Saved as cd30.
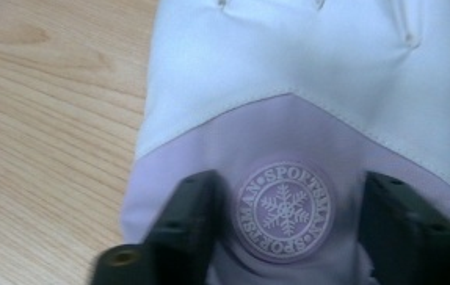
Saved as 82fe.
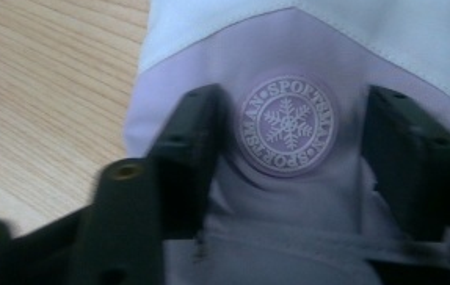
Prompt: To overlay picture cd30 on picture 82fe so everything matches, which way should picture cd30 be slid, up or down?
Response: Up.

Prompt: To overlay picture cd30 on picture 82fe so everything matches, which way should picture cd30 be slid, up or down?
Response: Up.

